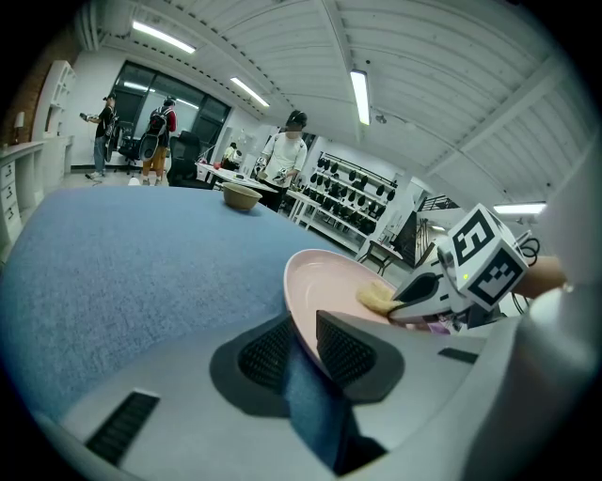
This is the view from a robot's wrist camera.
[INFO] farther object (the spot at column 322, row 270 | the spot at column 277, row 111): the spot at column 277, row 111
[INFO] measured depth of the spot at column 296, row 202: 3112 millimetres
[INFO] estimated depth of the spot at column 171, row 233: 161 millimetres
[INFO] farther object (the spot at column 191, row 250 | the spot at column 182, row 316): the spot at column 191, row 250
